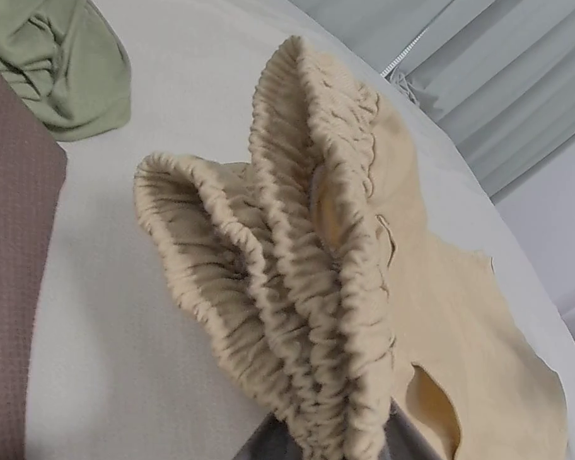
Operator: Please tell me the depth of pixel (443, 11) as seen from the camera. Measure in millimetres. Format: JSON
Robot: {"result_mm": 1014}
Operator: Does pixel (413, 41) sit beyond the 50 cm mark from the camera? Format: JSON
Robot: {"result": true}
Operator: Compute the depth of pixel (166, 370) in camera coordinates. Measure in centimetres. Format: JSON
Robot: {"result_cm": 11.9}
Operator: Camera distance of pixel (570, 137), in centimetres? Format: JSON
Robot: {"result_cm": 155.9}
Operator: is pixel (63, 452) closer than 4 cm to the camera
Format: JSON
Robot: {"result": false}
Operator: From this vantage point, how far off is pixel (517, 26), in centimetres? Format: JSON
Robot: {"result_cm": 102.2}
